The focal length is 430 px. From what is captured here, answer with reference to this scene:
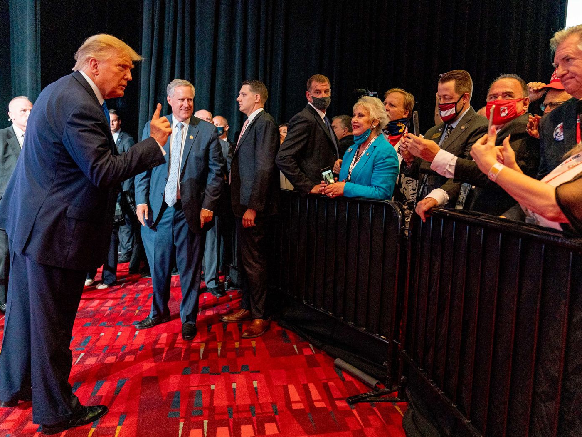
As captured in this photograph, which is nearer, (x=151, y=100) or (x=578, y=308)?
(x=578, y=308)

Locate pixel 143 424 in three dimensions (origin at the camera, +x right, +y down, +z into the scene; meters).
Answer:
(-0.71, 0.99, 2.11)

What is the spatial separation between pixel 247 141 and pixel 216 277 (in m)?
1.76

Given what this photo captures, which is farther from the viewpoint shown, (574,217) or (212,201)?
(212,201)

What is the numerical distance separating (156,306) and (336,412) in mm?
1806

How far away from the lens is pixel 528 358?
137 cm

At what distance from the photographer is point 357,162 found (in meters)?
3.02

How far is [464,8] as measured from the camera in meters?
5.67

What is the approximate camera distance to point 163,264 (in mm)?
3371

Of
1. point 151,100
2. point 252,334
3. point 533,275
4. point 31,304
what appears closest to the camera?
point 533,275

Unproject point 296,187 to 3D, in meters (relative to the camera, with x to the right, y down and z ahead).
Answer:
(0.04, -0.24, 3.31)

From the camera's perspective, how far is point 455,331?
6.02 feet

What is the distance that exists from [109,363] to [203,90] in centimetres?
388

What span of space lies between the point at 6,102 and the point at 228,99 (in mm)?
2572

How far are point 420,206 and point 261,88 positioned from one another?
1.92 meters

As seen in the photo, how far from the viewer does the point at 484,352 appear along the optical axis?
1.62 metres

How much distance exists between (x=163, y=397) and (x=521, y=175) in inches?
81.2

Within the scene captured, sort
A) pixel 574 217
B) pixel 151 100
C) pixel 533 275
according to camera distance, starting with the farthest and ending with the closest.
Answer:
pixel 151 100
pixel 533 275
pixel 574 217

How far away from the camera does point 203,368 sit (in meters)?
2.73

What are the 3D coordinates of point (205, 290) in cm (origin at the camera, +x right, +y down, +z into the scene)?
(-91, 76, 463)

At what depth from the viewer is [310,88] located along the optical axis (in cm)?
345

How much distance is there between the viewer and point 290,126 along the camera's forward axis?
340 centimetres
